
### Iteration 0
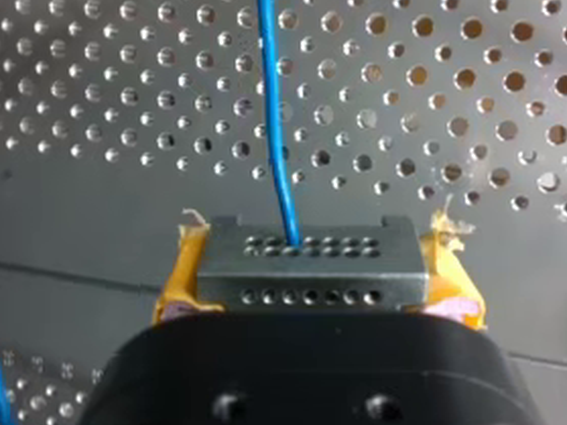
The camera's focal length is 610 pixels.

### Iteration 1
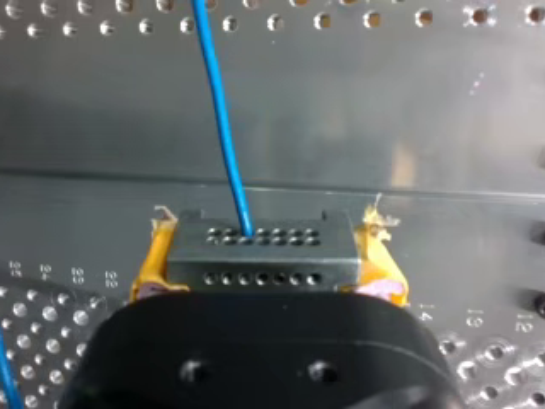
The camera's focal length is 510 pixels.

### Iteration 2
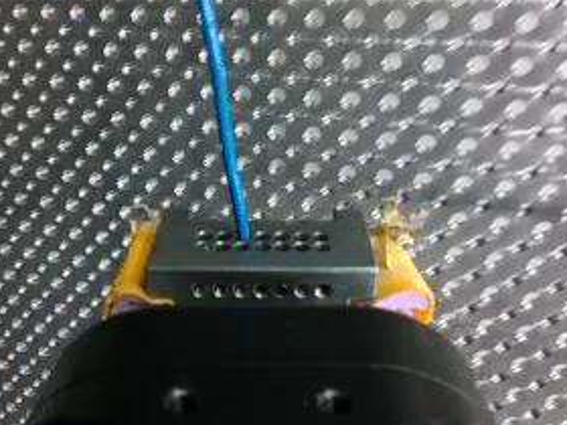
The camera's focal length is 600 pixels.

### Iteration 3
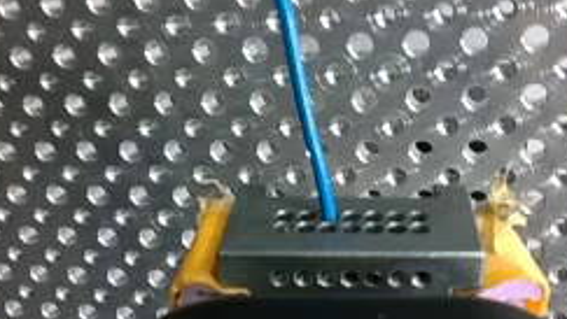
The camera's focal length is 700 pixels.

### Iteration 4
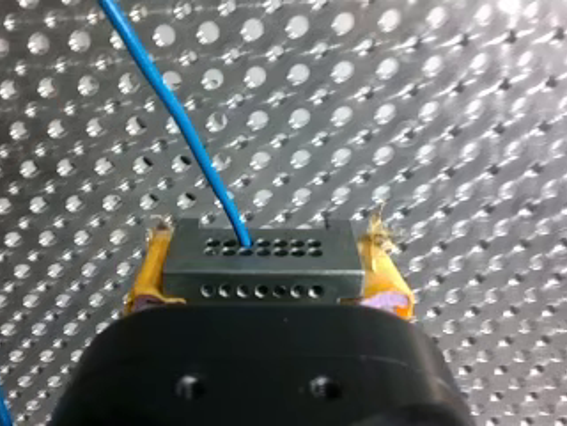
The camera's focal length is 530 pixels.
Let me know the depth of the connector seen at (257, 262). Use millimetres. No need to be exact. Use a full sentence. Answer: The depth of the connector seen at (257, 262) is 117 millimetres.
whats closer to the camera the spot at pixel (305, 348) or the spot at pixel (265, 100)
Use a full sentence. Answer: The nearer to the camera, of the spot at pixel (305, 348) and the spot at pixel (265, 100), is the spot at pixel (305, 348).
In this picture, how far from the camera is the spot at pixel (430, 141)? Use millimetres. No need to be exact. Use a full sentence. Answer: As far as I can tell, the spot at pixel (430, 141) is 257 millimetres from the camera.
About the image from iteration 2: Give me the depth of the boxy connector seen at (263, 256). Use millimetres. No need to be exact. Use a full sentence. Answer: The distance from the camera to the boxy connector seen at (263, 256) is 114 millimetres.
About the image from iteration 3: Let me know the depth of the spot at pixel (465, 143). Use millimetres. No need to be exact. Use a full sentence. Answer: The spot at pixel (465, 143) is at a depth of 250 millimetres.
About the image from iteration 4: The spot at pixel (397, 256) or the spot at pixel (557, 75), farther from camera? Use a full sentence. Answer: In terms of distance to the camera, between the spot at pixel (397, 256) and the spot at pixel (557, 75) the larger belongs to the spot at pixel (397, 256).
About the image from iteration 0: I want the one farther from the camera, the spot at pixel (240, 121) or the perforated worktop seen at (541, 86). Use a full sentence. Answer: Measured from the camera, the farther of the spot at pixel (240, 121) and the perforated worktop seen at (541, 86) is the spot at pixel (240, 121).
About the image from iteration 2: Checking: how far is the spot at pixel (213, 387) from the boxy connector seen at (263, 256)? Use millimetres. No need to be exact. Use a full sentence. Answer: The 3D distance between the spot at pixel (213, 387) and the boxy connector seen at (263, 256) comes to 43 millimetres.
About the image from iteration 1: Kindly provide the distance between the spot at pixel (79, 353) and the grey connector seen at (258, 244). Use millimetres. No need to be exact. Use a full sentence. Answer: Measured point to point, the spot at pixel (79, 353) and the grey connector seen at (258, 244) are 215 millimetres apart.
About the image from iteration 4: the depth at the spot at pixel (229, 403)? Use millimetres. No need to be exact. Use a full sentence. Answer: Looking through the camera, the spot at pixel (229, 403) is about 69 millimetres away.
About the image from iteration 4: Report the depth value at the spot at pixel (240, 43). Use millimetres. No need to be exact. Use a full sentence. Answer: The camera sees the spot at pixel (240, 43) at a depth of 241 millimetres.
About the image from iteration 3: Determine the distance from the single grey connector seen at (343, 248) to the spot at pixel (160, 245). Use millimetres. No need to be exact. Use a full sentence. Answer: The spot at pixel (160, 245) lies at a distance from the single grey connector seen at (343, 248) of about 208 millimetres.
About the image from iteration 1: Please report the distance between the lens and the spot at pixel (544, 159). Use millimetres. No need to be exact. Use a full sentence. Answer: The distance between the lens and the spot at pixel (544, 159) is 205 millimetres.
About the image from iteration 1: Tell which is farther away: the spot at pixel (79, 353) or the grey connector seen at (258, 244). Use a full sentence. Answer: Ranking the spot at pixel (79, 353) and the grey connector seen at (258, 244) by depth, the farther comes out as the spot at pixel (79, 353).
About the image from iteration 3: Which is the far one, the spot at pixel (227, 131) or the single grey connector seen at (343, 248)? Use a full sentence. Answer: Out of the spot at pixel (227, 131) and the single grey connector seen at (343, 248), the one further from the camera is the spot at pixel (227, 131).
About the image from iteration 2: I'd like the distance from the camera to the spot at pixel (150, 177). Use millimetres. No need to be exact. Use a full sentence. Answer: The spot at pixel (150, 177) lies at roughly 370 millimetres from the camera.
